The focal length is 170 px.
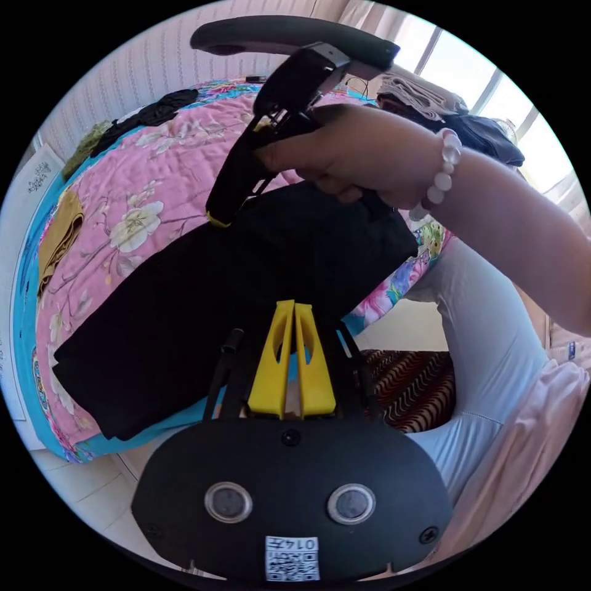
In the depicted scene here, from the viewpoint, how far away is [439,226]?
0.343m

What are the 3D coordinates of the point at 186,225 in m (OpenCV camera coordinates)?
(-0.165, -0.114, 0.214)

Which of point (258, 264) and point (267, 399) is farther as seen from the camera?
point (258, 264)

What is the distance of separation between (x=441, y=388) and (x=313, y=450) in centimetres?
41.8

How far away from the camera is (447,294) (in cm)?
36.7

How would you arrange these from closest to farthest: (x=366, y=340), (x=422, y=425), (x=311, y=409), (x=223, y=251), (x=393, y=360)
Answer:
(x=311, y=409) → (x=223, y=251) → (x=422, y=425) → (x=393, y=360) → (x=366, y=340)

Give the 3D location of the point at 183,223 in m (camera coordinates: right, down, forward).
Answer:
(-0.173, -0.120, 0.214)

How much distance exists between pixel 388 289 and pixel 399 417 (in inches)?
11.35

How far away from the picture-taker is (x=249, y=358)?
7.9cm

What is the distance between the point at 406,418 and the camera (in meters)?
0.280

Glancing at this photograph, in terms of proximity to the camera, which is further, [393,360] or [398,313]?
[398,313]

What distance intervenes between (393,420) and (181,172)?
0.697 metres

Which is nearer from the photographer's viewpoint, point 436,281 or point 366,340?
point 436,281

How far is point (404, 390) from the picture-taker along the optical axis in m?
0.359

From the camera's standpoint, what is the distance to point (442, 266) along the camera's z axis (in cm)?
39.0

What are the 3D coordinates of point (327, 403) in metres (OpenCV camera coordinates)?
(0.012, 0.040, 0.061)

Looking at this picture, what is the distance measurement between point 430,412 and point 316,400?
1.231 ft

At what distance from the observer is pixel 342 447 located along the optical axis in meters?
0.042

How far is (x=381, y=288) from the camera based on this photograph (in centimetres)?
31.2

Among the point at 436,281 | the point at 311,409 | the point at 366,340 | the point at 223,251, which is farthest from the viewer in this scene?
the point at 366,340

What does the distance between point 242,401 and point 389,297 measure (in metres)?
0.343

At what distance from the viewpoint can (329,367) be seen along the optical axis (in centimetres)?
7.6

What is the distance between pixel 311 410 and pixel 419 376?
18.09 inches
